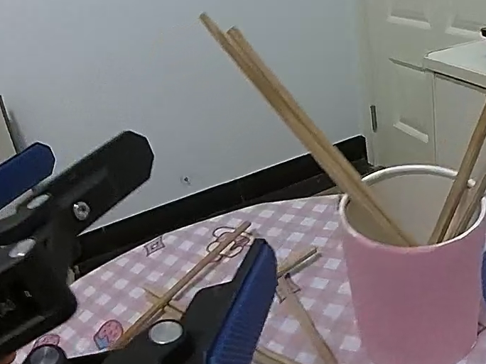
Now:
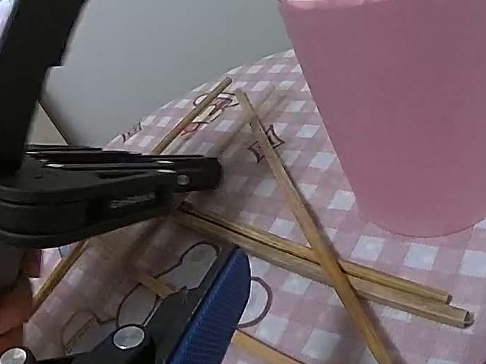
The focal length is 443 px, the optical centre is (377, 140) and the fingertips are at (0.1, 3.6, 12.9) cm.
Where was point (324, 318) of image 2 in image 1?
out of view
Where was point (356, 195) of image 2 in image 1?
[362, 341]
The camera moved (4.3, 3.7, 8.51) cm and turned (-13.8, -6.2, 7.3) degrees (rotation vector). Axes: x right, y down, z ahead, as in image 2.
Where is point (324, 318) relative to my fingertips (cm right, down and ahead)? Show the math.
Match in image 1: out of view, so can't triangulate
Depth ≈ 16.3 cm
Right of the camera ≈ -2.1 cm
Down from the camera ≈ 7.0 cm
From the fingertips = (right, down, depth) − fingertips = (-2.1, 7.0, 16.3) − (0.1, 3.6, 12.9) = (-2.2, 3.4, 3.4) cm
Between the fingers? no
